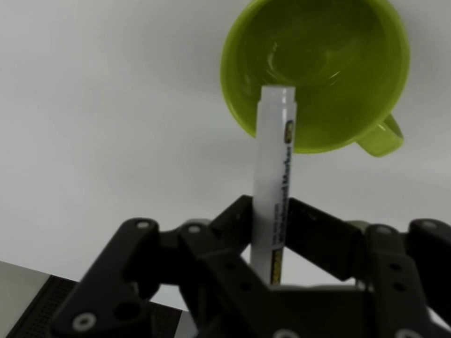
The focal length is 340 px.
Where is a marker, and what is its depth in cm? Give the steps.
Location: (272, 186)
Opposite edges: (253, 183), (289, 185)
Size in pixels = sqrt((289 - 253)^2 + (185 - 183)^2) = 36 px
Physical size: about 1.5 cm
Depth = focal length * physical size / size in pixels = 340 * 1.5 / 36 = 14.2 cm
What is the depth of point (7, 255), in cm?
49.7
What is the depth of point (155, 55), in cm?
27.6
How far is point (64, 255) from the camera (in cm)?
46.5
